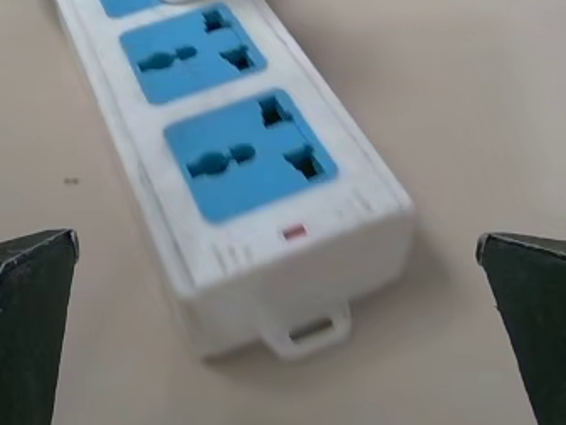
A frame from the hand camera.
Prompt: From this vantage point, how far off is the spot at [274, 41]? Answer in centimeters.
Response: Somewhere near 18.1 centimeters.

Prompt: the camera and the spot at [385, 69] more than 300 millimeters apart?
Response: no

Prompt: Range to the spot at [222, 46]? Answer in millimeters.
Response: Estimated at 181 millimeters.

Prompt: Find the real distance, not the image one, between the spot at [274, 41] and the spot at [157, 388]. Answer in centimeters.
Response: I'd say 9.6 centimeters.

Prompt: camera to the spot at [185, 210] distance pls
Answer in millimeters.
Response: Somewhere near 149 millimeters.

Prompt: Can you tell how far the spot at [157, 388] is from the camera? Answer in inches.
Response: It's 6.2 inches away.

